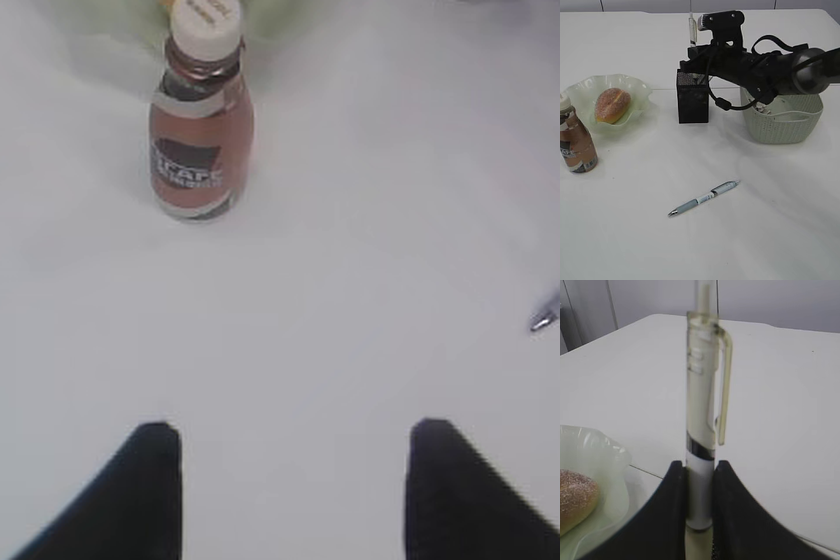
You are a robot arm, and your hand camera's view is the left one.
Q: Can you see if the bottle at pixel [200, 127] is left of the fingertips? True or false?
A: true
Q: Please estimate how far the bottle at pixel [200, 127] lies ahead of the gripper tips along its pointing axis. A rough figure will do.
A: 13 in
